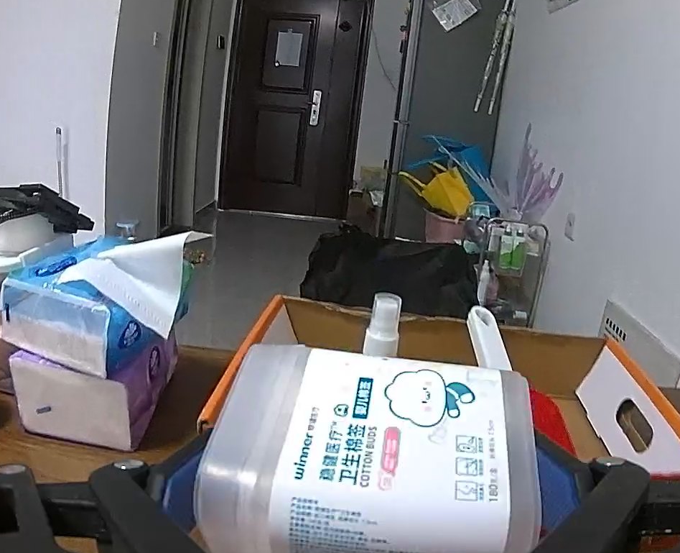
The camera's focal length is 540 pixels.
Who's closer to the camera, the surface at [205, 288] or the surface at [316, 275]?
surface at [316, 275]

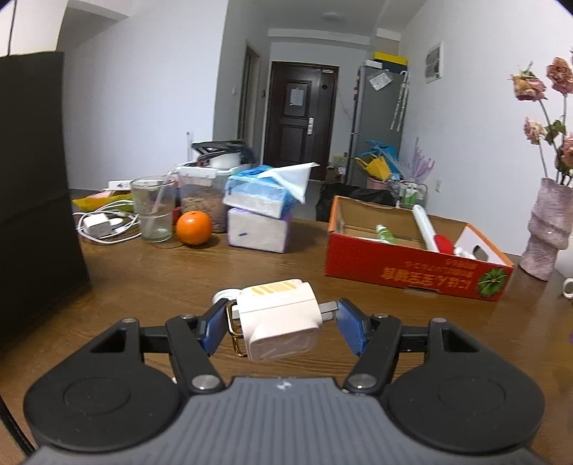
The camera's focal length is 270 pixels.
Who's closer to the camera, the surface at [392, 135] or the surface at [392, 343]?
surface at [392, 343]

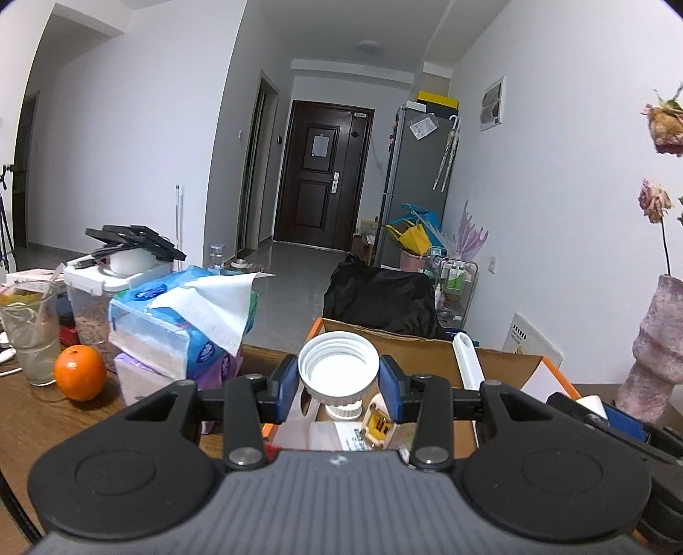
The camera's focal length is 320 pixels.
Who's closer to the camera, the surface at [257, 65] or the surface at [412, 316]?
surface at [412, 316]

